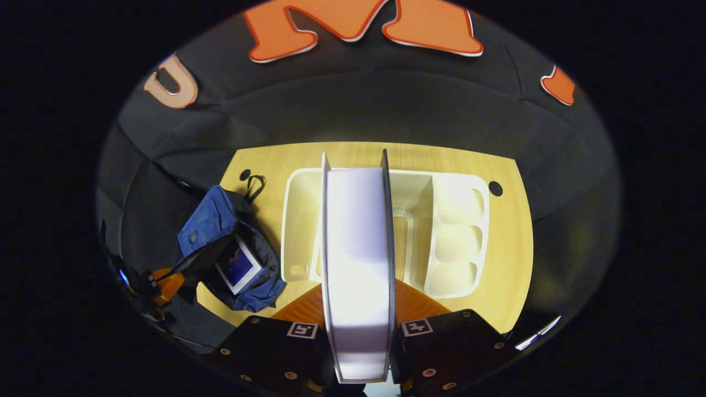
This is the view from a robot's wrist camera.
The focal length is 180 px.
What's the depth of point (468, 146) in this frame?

Approximately 41.5 cm.

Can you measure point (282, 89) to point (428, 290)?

Approximately 50.1 cm.

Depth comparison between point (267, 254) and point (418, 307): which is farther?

Point (267, 254).

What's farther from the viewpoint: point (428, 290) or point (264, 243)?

Point (264, 243).

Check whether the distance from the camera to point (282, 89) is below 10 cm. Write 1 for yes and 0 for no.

0

